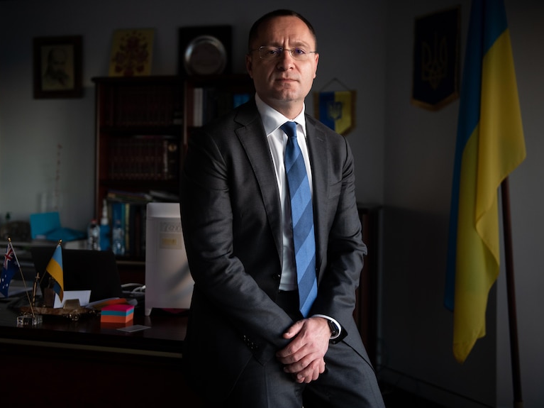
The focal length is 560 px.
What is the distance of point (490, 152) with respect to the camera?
2597mm

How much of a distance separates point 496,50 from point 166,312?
6.18 ft

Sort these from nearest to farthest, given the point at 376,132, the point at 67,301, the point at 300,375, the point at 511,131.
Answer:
the point at 300,375 → the point at 67,301 → the point at 511,131 → the point at 376,132

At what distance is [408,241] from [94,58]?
2.75 m

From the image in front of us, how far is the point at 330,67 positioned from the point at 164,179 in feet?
4.65

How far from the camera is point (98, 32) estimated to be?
14.4 feet

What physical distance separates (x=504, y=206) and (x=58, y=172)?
3359mm

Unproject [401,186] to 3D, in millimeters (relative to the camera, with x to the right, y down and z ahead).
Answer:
(838, -114, 3616)

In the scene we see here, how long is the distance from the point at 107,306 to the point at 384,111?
2.49m

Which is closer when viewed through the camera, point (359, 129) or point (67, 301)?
point (67, 301)

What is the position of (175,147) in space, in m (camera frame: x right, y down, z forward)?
(-0.69, -0.41, 4.02)

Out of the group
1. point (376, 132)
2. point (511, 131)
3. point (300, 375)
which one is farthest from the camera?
point (376, 132)

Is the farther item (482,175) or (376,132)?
(376,132)

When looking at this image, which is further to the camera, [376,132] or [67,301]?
[376,132]

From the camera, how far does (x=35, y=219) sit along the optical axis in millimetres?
4207

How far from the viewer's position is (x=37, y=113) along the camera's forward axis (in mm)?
4521

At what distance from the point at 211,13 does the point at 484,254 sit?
105 inches

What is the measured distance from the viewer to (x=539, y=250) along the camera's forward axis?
2827 mm

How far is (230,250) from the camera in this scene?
1528mm

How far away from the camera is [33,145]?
4533 millimetres

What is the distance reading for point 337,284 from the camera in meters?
1.61

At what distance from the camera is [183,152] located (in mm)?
3933

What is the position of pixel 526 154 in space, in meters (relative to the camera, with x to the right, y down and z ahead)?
(1.30, -0.25, 2.85)
